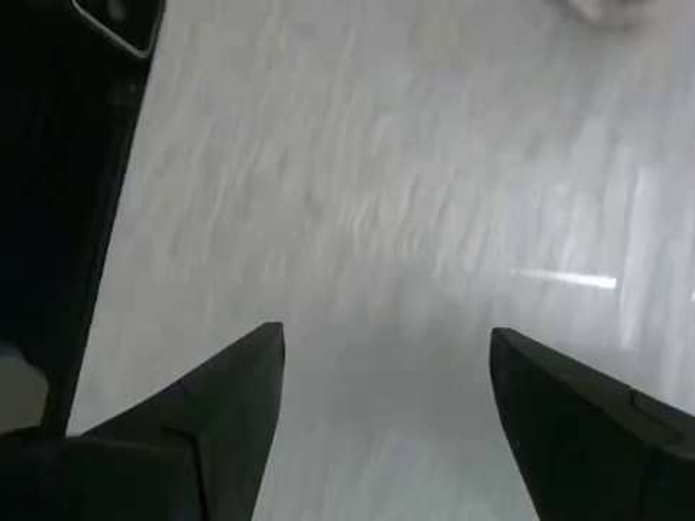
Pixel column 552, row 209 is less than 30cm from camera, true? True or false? true
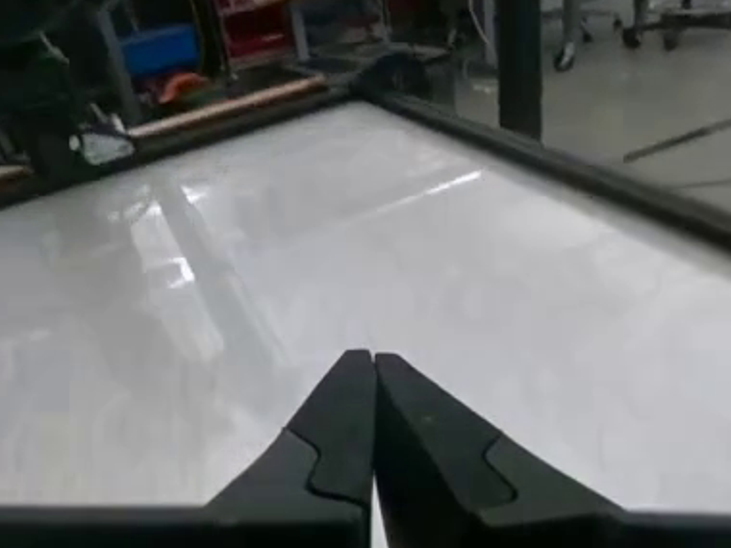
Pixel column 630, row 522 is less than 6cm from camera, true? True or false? true
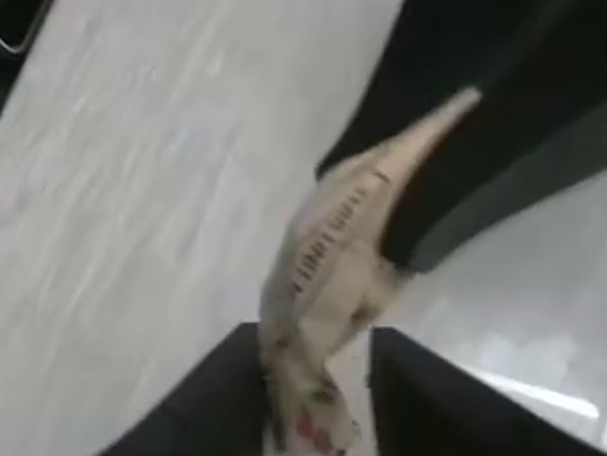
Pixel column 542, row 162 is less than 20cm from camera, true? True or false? true
